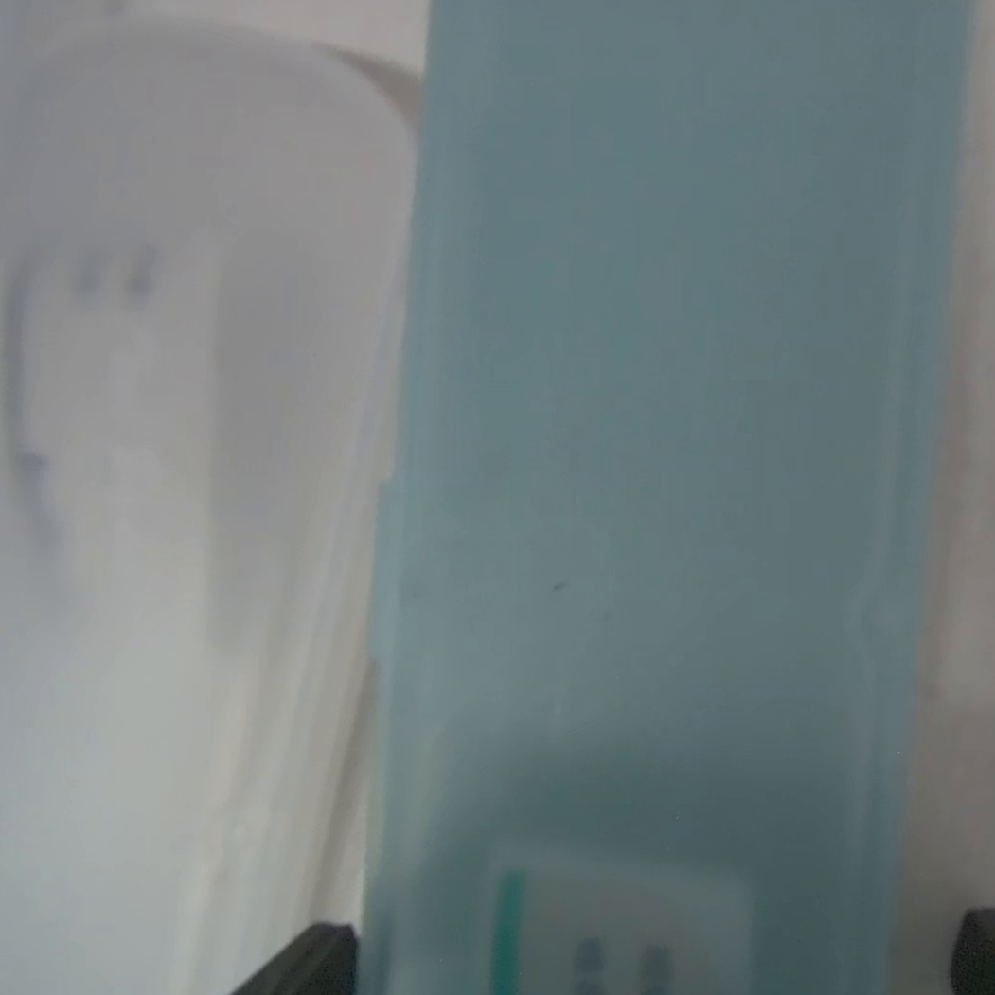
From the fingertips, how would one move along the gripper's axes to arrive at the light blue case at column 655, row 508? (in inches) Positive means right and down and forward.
[+0.2, -2.1, +1.1]
